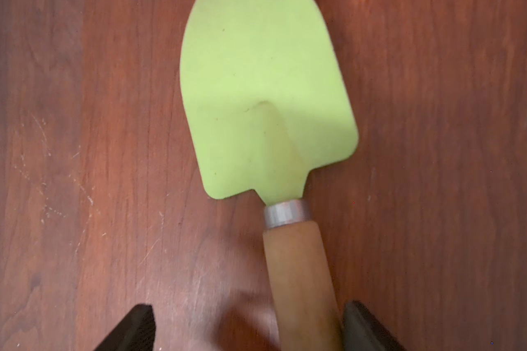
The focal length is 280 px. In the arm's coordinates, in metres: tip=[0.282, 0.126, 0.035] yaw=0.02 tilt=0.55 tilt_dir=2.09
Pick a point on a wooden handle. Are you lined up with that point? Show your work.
Wooden handle: pixel (304, 296)
Going straight down, the gripper lands at: (270, 287)
Gap right in the picture ≈ 0.017 m
Gap up in the picture ≈ 0.011 m, after correcting for the viewing angle (in raw pixels, the point is below the landing spot)
Picture right, in the arm's axes = (cos(yaw), sin(yaw)) = (cos(0.02), sin(0.02)) = (1.000, 0.020)
Picture up, in the arm's axes = (-sin(yaw), cos(yaw)) = (-0.020, 1.000)
Move = gap right * picture right + gap up * picture up = 0.017 * (1.000, 0.020) + 0.011 * (-0.020, 1.000) = (0.017, 0.011) m
New position = tip + move = (0.282, 0.126) + (0.017, 0.011) = (0.299, 0.137) m
Distance to move = sqrt(0.017^2 + 0.011^2) = 0.02025 m
Lined up (within 0.02 m)? 0.02025 >= 0.02, so no
